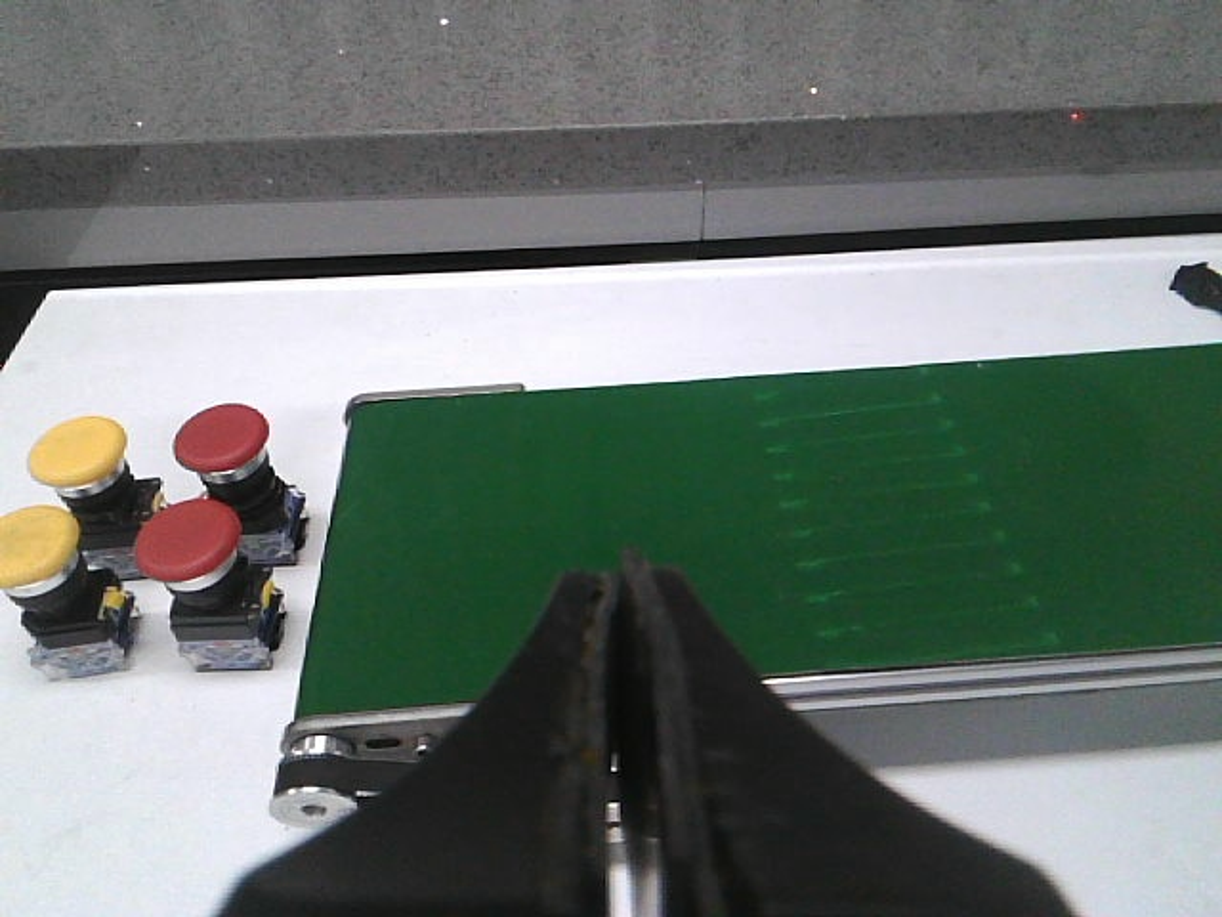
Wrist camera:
The yellow button located at column 83, row 449 lies at roughly 389 mm from the camera.
The width across the yellow button located at column 83, row 449 works out to 36 mm.
The green conveyor belt located at column 1003, row 507 and the yellow button located at column 83, row 449 sit about 372 mm from each other.
